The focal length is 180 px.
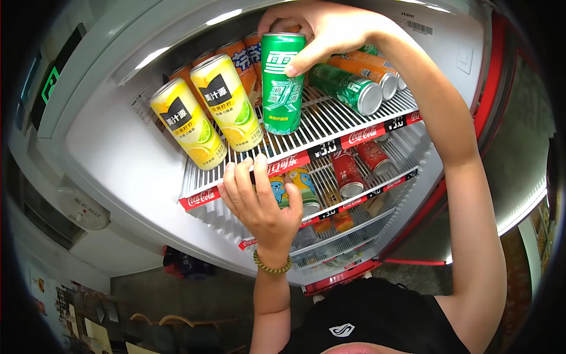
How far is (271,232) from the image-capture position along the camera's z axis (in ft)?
0.817

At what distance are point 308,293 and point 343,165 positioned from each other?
108.4 cm

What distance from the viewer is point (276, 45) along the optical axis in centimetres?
16.4

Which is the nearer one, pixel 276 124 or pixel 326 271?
pixel 276 124

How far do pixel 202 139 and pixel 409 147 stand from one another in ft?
1.635

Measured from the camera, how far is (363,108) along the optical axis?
0.231 m

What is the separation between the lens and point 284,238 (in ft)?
0.874

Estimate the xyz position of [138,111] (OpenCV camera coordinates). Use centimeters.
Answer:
(-22.1, -10.3, 19.5)

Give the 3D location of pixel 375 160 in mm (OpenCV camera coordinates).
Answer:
(216, -44, 388)

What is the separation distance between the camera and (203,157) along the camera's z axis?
9.70 inches

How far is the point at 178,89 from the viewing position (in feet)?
0.563

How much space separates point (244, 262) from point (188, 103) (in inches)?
13.79

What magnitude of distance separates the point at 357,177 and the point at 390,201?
14.33 inches

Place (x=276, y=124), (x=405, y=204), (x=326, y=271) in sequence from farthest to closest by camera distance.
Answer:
1. (x=326, y=271)
2. (x=405, y=204)
3. (x=276, y=124)

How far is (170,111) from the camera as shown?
0.583 ft

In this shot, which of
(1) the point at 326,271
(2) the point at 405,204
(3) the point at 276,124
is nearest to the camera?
(3) the point at 276,124

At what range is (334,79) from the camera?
25.2 centimetres

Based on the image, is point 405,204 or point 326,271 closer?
point 405,204

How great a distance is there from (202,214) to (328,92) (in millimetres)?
302

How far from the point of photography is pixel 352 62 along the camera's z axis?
27.3 centimetres

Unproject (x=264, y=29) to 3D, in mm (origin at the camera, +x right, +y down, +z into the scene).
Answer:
(-24, -186, 167)

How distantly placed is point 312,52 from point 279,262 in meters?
0.306
